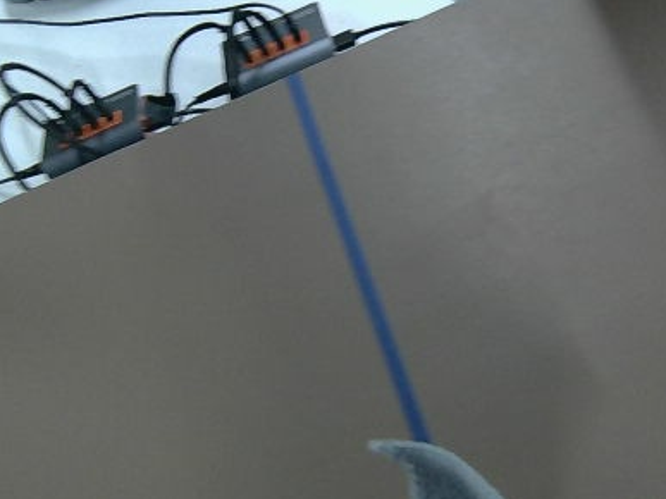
<question>Please report the distance between the lens and pixel (489, 61).</question>
<answer>Maybe 54.6 cm.</answer>
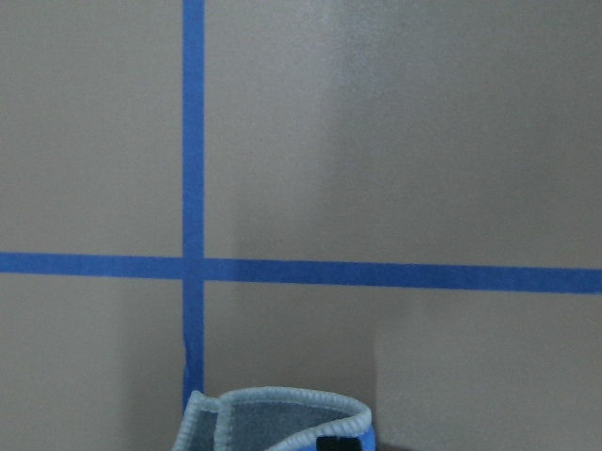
<question>Please report the distance between the lens and pixel (57, 384).</question>
<answer>Maybe 21.0 cm.</answer>
